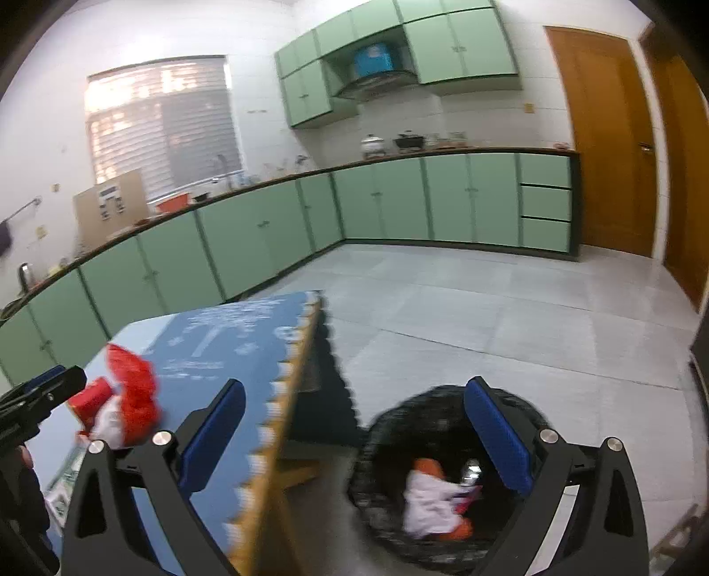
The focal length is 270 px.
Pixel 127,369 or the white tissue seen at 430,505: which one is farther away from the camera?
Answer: white tissue seen at 430,505
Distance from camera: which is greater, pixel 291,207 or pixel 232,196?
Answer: pixel 291,207
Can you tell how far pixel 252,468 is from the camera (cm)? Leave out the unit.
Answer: 19.8
